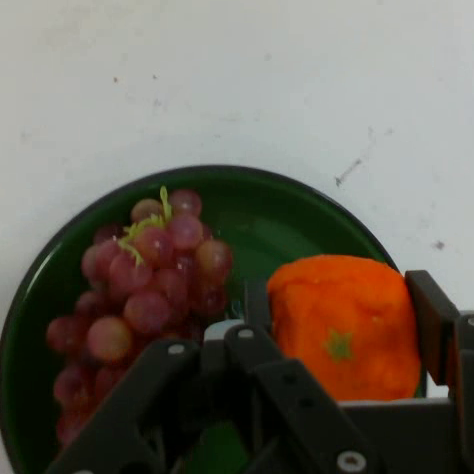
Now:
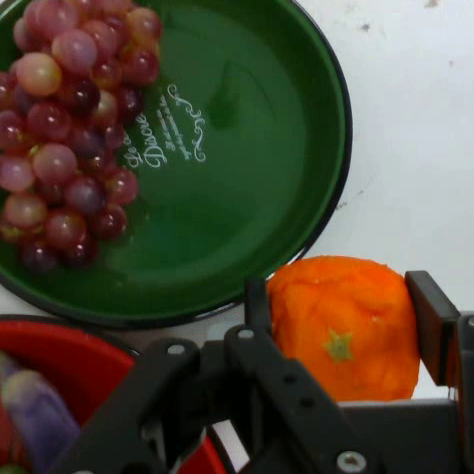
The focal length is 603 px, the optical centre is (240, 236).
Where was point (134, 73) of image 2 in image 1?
[202, 310]
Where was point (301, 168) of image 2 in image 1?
hidden
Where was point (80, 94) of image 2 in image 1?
hidden
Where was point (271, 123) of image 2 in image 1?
hidden
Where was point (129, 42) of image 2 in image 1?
[199, 279]
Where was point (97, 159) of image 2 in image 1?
hidden
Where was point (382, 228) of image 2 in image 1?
out of view
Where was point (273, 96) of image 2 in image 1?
hidden
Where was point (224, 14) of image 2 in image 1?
[293, 230]
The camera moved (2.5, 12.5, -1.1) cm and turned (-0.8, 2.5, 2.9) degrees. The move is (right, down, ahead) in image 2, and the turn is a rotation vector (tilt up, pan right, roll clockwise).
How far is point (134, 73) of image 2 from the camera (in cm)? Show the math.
Same point in image 1: (202, 310)
Lens distortion: small
Without the rotation = (202, 310) rotated by (0.8, -2.5, -2.9) degrees = (179, 304)
Shift in y = 304 − 73 = 231 px
Pixels from centre = 304 − 236 = 68 px
Depth = (focal length × move down − pixels from centre × move ahead) ÷ shift = (603 × 12.5 − 68 × (-1.1)) ÷ 231 = (7537.5 − (-74.8)) ÷ 231 = 7612.3 ÷ 231 = 33.0 cm
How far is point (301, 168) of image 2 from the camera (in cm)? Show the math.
Same point in image 1: hidden, so can't triangulate
Depth ≈ 34.4 cm
